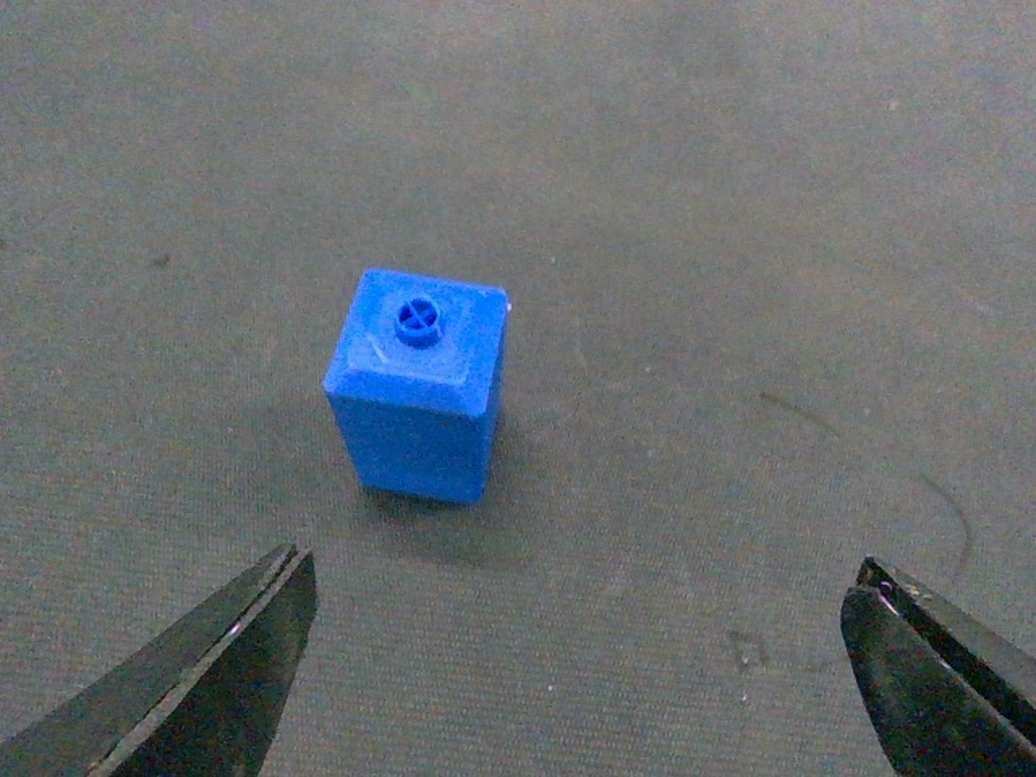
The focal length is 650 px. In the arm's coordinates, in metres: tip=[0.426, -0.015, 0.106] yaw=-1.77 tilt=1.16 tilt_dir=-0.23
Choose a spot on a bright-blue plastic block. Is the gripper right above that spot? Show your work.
Bright-blue plastic block: pixel (411, 381)
Going straight down, the gripper lands at: (538, 710)
Gap right in the picture ≈ -0.037 m
Gap up in the picture ≈ 0.069 m
Picture right, in the arm's axes = (cos(yaw), sin(yaw)) = (cos(-1.77), sin(-1.77)) = (-0.198, -0.980)
Picture up, in the arm's axes = (-sin(yaw), cos(yaw)) = (0.980, -0.198)
Move = gap right × picture right + gap up × picture up = -0.037 × (-0.198, -0.980) + 0.069 × (0.980, -0.198) = (0.075, 0.023) m
New position = tip + move = (0.426, -0.015) + (0.075, 0.023) = (0.501, 0.008) m
Length of the move = √(0.075² + 0.023²) = 0.078 m
Lined up (within 0.02 m)? 0.078 ≥ 0.02, so no
